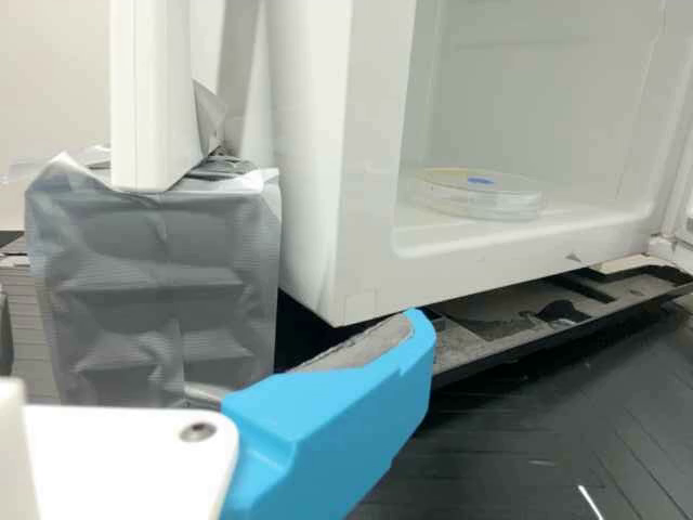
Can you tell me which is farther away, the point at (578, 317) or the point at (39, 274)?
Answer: the point at (578, 317)
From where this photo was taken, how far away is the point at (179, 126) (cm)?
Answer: 19.8 cm
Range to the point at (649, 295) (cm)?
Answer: 34.8 cm
